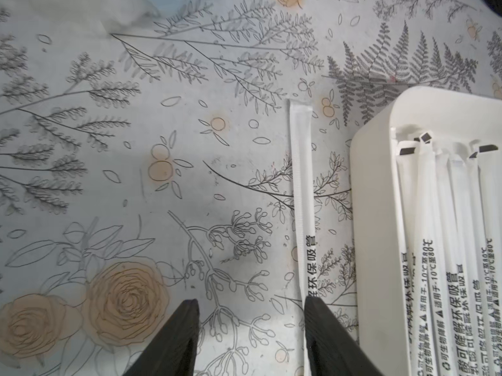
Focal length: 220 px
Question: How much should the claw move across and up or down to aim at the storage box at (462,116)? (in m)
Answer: Pointing the fingers straight at the storage box at (462,116) calls for a shift of 0.144 m to the right and 0.060 m up.

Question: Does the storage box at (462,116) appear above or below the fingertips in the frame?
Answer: In the frame, the storage box at (462,116) is above the fingertips.

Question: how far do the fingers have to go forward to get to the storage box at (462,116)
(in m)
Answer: The gripper's remaining advance to be level with the storage box at (462,116) is 0.087 m.

